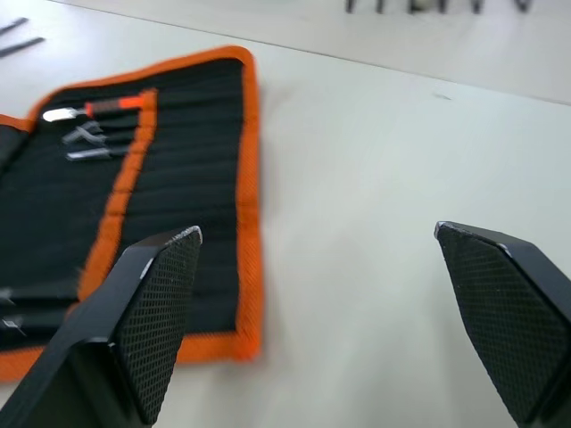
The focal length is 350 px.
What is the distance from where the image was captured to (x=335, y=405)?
0.103 metres

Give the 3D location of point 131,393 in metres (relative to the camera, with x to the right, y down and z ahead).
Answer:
(-0.027, 0.032, 0.061)

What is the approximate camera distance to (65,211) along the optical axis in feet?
0.574

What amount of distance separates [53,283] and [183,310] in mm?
94

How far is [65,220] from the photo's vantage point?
0.561ft

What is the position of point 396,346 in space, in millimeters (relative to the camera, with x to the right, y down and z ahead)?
(35, 42, 111)

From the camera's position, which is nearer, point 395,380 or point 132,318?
point 132,318

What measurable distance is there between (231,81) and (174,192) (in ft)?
0.318

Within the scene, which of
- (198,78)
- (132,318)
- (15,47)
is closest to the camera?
(132,318)

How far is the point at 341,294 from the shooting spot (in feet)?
0.415

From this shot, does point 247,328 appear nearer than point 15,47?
Yes

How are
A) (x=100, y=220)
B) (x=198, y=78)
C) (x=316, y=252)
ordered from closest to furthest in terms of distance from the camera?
(x=316, y=252) < (x=100, y=220) < (x=198, y=78)

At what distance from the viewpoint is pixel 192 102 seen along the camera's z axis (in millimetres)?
223

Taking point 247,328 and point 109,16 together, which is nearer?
point 247,328

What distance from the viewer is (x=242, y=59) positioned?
23.7 cm

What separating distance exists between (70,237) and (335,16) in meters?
0.274

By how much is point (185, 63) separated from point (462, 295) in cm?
22.8

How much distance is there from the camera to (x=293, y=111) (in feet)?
0.691

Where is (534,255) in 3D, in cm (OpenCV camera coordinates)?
(5.0, 0.9, 7.0)

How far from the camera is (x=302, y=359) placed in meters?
0.113

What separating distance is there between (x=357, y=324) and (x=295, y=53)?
0.703 feet

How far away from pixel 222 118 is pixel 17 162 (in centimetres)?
12.9

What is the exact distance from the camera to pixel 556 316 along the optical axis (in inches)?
2.29
